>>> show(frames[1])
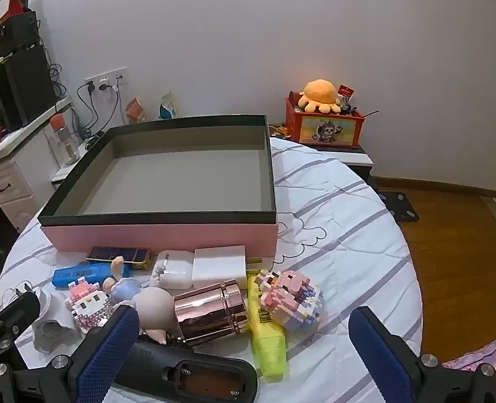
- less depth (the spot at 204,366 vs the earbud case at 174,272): spot at 204,366
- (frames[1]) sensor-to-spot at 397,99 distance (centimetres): 114
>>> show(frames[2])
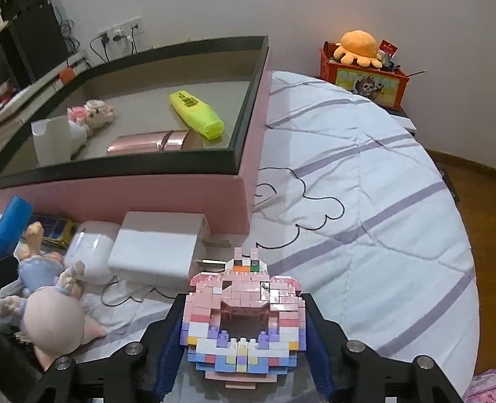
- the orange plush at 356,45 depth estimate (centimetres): 73
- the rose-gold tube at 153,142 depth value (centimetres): 13
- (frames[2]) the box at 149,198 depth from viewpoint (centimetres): 13
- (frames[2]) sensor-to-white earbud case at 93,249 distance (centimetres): 13
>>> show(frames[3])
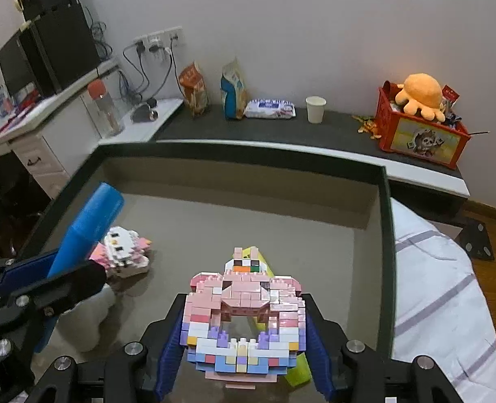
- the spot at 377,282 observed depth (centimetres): 14
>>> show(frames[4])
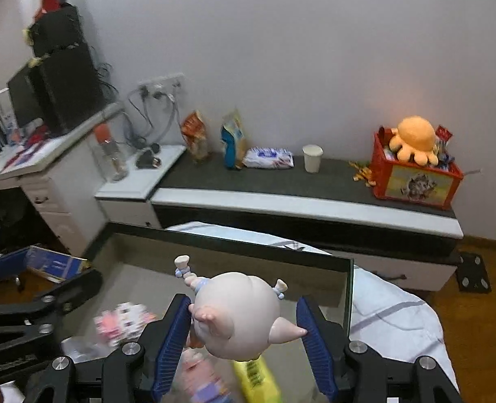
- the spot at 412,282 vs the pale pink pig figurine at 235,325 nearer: pale pink pig figurine at 235,325
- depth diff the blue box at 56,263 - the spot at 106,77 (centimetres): -86
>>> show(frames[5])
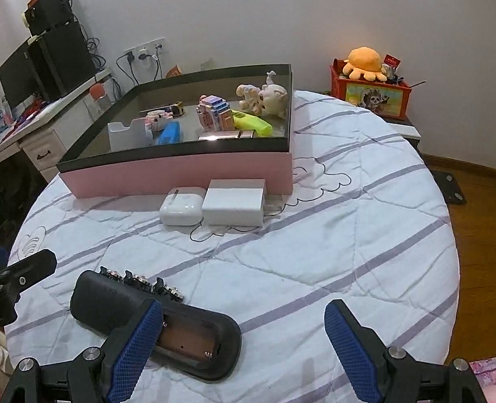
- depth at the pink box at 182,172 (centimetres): 23
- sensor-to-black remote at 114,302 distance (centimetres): 15
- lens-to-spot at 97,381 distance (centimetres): 5
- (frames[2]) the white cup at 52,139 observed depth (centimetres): 18
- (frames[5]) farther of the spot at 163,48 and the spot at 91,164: spot at 163,48
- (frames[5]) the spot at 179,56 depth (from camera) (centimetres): 109
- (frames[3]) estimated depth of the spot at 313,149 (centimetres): 79
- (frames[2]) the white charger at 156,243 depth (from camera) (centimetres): 12
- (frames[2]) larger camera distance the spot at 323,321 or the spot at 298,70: spot at 298,70
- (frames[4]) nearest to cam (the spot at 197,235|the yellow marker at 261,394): yellow marker at 261,394
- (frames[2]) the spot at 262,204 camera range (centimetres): 16
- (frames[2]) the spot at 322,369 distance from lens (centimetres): 7
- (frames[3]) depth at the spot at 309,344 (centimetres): 8
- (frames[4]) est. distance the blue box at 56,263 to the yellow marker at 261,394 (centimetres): 18
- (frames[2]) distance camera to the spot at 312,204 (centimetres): 16
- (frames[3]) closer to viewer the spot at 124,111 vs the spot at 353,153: spot at 353,153
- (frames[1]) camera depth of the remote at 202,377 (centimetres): 15
